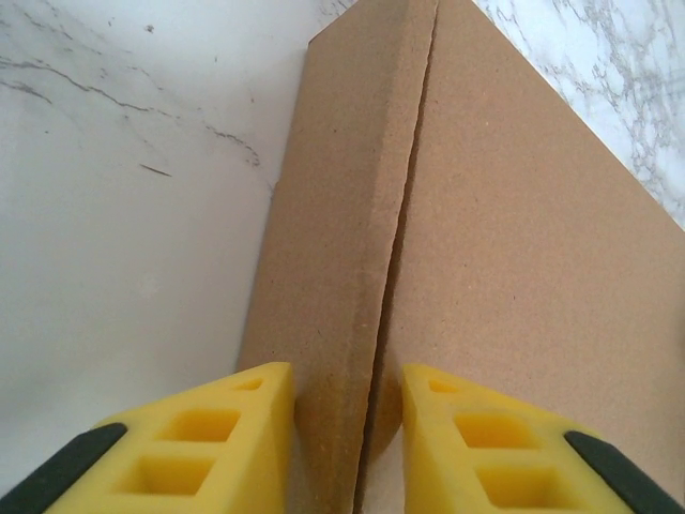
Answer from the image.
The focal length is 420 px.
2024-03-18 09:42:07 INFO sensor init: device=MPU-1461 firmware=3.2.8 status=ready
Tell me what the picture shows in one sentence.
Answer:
It shows a close view of a brown cardboard box on a white marble-patterned surface, with two yellow gripper fingers in the foreground.
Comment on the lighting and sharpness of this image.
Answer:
The light is soft and fairly even, with a bright sheen on the pale surface, and the image is slightly soft but clear enough to make out details.
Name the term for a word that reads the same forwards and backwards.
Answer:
A palindrome
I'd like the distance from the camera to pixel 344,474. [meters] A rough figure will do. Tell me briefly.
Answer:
Maybe 0.08 m.
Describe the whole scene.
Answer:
A plain brown cardboard box lies on a white surface with grey marble-like veining. Two yellow gripper fingers with dark pads on their outer sides reach in from the bottom edge, on either side of a long gap between the box's side and its flat panel.
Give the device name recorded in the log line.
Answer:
MPU-1461
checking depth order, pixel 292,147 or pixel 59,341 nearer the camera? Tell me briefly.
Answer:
Pixel 59,341 is closest.
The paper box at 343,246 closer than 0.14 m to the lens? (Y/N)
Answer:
Y
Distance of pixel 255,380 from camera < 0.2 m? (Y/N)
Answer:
Y
